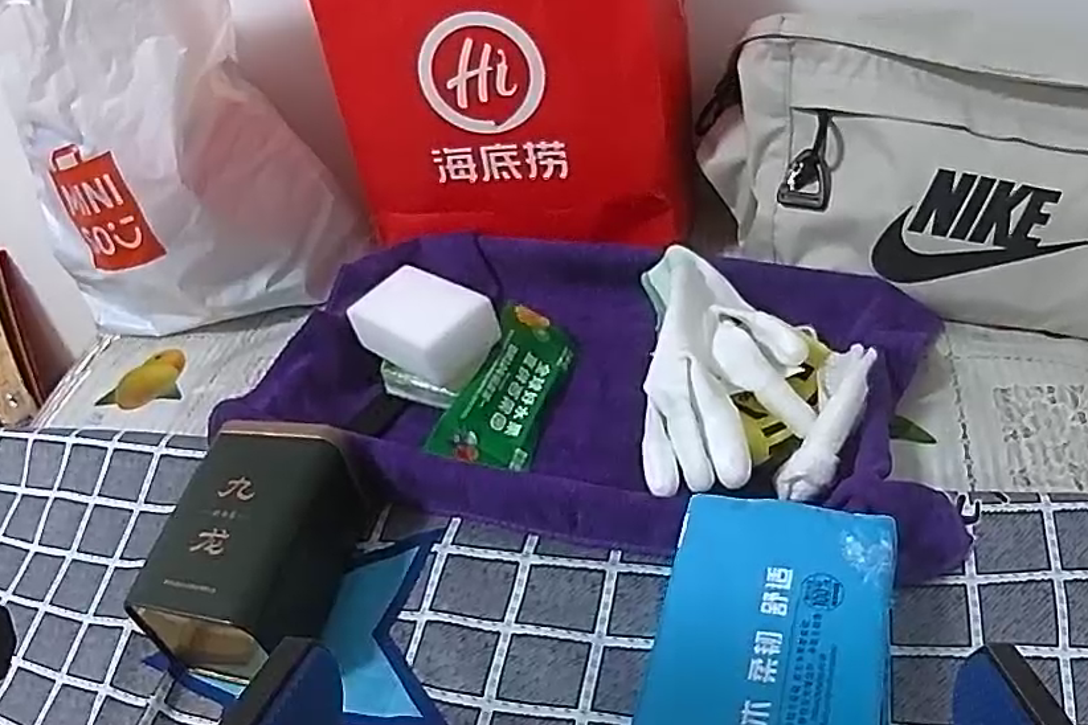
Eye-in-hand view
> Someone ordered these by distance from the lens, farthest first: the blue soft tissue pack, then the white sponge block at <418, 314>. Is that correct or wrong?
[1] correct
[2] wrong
2
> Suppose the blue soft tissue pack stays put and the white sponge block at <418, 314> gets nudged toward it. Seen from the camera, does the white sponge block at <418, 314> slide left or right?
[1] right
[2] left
1
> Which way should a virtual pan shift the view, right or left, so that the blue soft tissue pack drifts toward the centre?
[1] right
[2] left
1
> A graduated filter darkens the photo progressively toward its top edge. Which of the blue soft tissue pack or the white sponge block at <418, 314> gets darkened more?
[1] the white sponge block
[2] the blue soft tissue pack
1
